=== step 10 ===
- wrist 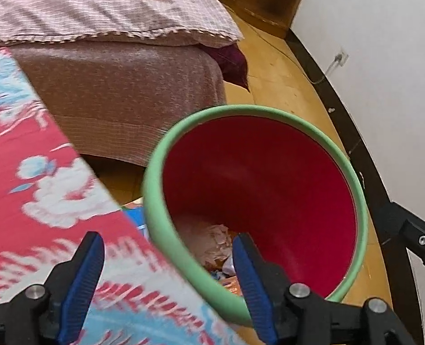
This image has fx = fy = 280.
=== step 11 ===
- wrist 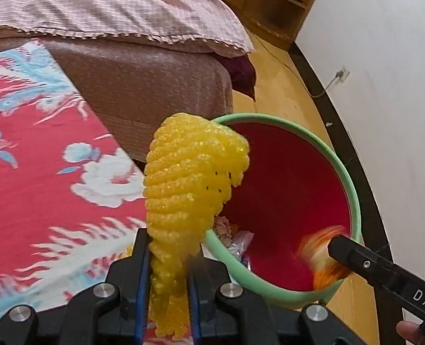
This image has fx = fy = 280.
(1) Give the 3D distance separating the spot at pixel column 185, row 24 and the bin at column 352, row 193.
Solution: 48 cm.
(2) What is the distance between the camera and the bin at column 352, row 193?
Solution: 34 cm.
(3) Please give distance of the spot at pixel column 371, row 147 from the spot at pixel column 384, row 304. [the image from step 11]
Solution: 71 cm.
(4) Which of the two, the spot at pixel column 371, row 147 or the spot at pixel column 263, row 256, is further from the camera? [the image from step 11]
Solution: The spot at pixel column 371, row 147.
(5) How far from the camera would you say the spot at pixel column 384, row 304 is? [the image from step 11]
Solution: 87 cm.
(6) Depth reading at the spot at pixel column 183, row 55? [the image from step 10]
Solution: 55 cm.
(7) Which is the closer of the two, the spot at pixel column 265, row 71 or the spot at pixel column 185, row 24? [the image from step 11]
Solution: The spot at pixel column 185, row 24.
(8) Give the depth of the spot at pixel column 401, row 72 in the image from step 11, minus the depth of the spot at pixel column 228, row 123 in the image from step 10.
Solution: 69 cm.
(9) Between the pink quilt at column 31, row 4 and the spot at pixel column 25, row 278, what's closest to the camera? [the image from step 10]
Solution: The spot at pixel column 25, row 278.
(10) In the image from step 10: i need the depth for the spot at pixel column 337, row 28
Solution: 140 cm.
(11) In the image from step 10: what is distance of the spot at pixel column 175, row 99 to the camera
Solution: 59 cm.
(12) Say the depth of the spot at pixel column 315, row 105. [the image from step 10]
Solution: 150 cm.
